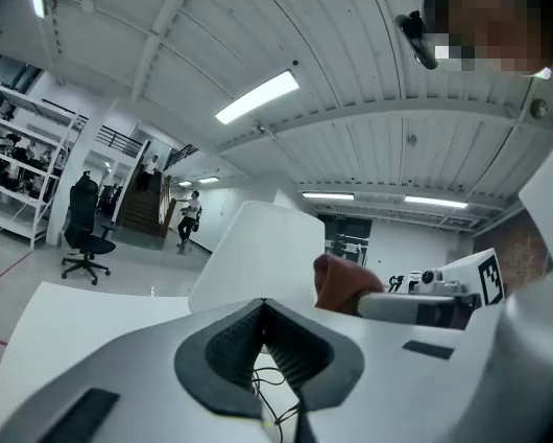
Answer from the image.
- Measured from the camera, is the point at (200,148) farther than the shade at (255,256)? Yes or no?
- yes
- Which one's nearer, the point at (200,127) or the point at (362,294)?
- the point at (362,294)
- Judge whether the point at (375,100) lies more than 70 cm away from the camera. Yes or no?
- yes
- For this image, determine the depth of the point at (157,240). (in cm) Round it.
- 361 cm
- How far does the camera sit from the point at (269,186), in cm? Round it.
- 384 cm
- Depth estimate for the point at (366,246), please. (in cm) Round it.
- 415 cm
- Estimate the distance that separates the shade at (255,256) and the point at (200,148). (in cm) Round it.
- 366 cm
